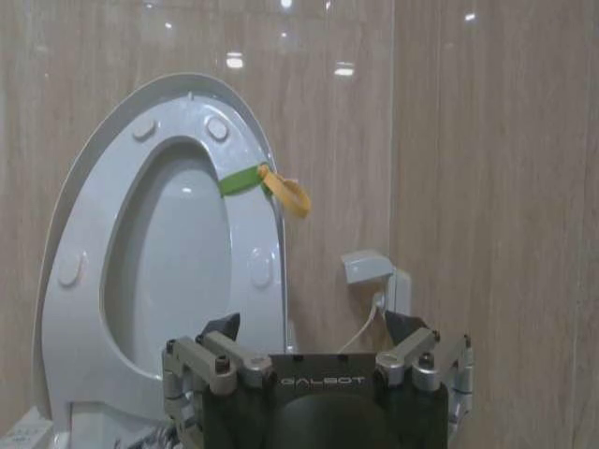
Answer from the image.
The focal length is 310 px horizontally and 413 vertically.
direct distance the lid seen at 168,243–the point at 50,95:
57 cm
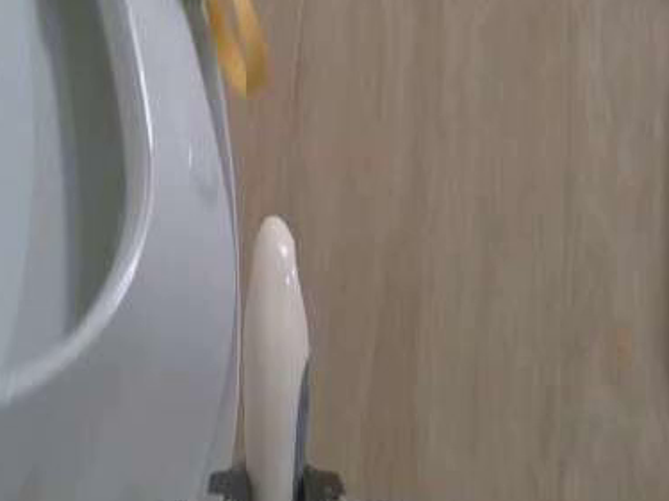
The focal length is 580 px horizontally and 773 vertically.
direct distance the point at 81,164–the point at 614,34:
54 cm
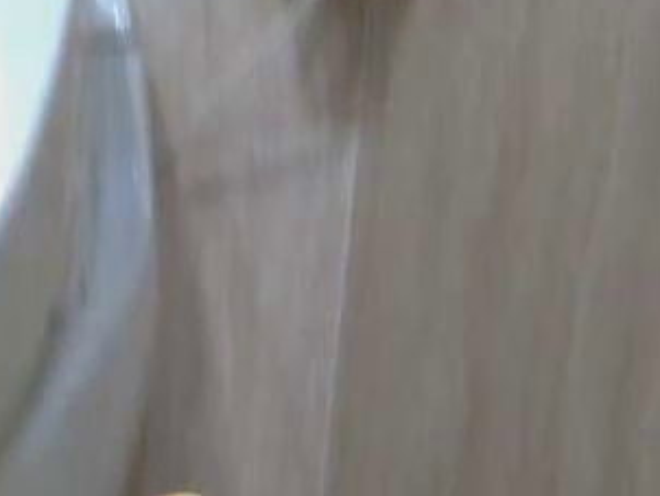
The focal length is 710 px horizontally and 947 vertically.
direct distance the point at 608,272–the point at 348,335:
40 cm
